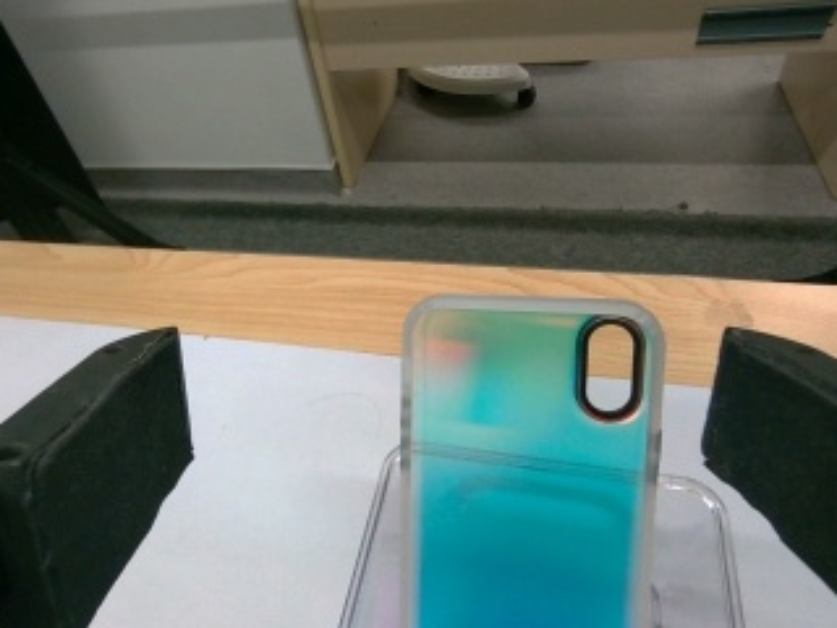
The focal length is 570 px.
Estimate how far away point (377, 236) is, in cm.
141.8
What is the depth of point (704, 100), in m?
1.63
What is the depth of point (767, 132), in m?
1.48
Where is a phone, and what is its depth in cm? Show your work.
Location: (532, 451)
Edges: (404, 461), (657, 461)
Span in the image = 657 - 404 = 253 px
Real span ≈ 7.4 cm
Depth = focal length · real span / span in the image = 570 · 7.4 / 253 = 16.7 cm
